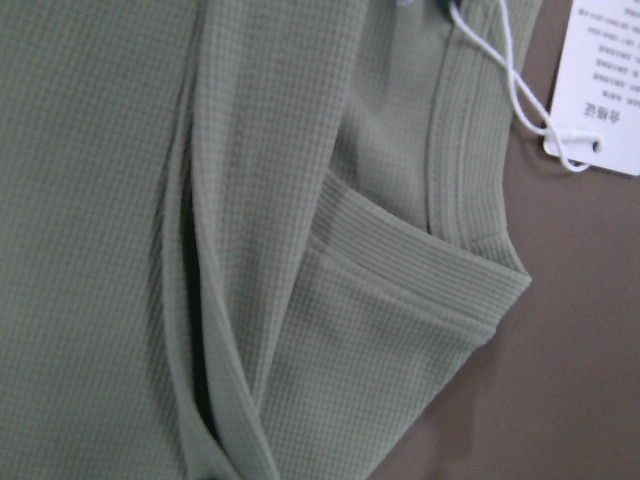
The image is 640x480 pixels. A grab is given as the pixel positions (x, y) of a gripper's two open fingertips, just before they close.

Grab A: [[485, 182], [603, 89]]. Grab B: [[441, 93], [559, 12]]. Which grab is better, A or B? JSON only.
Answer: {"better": "A", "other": "misses"}

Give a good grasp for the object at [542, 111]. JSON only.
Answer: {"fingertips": [[512, 156], [574, 108]]}

